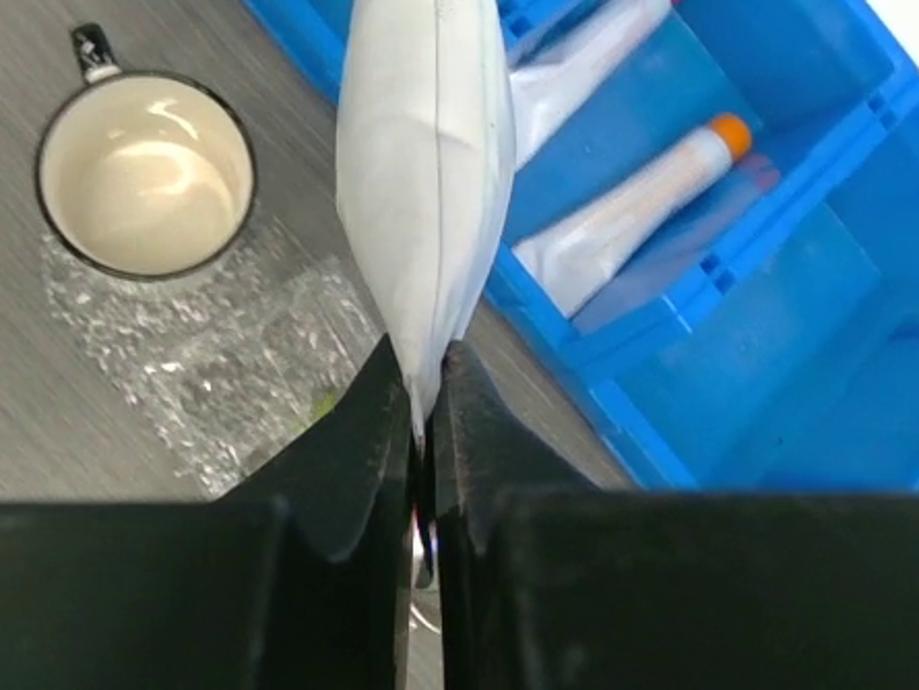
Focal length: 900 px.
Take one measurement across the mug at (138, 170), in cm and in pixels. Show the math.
Actual size ≈ 8.9 cm
Opposite edges: (50, 120), (243, 229)
Size in pixels = sqrt((243 - 50)^2 + (229 - 120)^2) = 222 px
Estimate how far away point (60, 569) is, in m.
0.032
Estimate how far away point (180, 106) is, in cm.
38.8
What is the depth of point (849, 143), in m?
0.448
